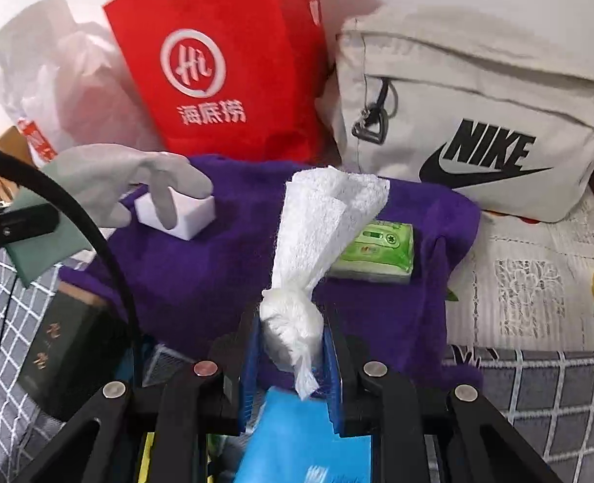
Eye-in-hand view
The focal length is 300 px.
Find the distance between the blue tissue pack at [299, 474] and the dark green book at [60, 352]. About 20.7 centimetres
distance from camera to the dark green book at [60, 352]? About 17.9 centimetres
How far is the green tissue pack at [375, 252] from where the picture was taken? About 23.6 centimetres
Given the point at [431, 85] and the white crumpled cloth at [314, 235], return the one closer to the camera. The white crumpled cloth at [314, 235]
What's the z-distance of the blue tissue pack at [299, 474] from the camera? About 12.1 centimetres
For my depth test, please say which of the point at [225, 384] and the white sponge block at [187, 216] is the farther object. The white sponge block at [187, 216]
